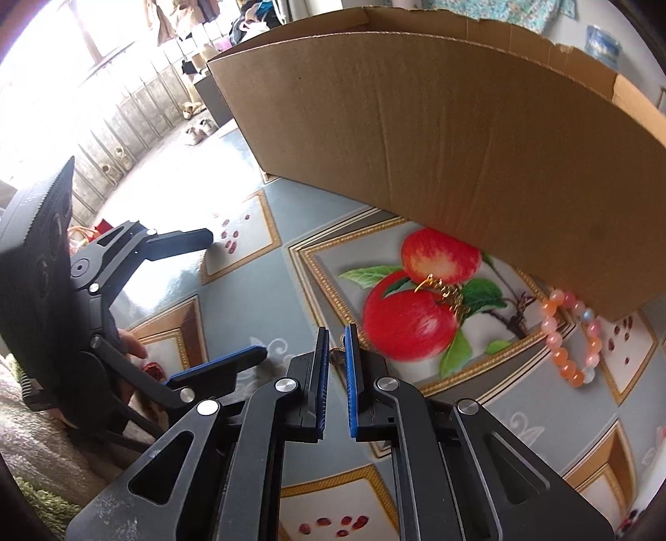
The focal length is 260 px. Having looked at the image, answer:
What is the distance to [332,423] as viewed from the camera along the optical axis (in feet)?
0.354

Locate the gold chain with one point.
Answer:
(448,293)

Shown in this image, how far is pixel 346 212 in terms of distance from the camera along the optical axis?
0.539 ft

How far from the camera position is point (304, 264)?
153 mm

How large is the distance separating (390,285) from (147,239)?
166 mm

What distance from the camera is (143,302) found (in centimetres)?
16.7

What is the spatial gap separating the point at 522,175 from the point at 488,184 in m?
0.018

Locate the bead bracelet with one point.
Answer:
(570, 337)

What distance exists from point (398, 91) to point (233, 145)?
232 mm

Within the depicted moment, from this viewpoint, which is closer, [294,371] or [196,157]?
[294,371]

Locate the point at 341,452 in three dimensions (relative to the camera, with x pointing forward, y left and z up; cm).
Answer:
(10.0, 0.0, -8.4)

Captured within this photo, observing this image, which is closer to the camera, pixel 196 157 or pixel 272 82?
pixel 272 82

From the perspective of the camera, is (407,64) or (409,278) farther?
(409,278)

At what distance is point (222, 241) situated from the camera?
0.578 ft

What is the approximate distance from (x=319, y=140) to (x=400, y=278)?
3.51 inches

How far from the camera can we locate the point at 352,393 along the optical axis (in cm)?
7.6

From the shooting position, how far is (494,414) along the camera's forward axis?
94 mm

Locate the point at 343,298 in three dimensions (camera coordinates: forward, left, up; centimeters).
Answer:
(13.8, -0.1, -1.3)

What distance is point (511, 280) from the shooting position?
0.397 ft
